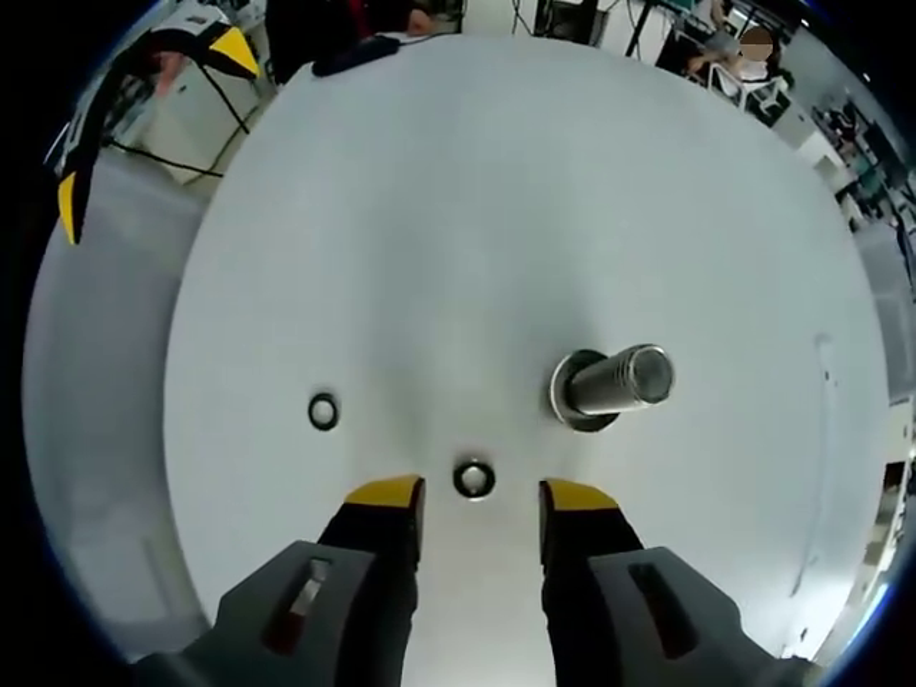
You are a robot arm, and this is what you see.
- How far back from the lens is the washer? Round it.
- Roughly 5in
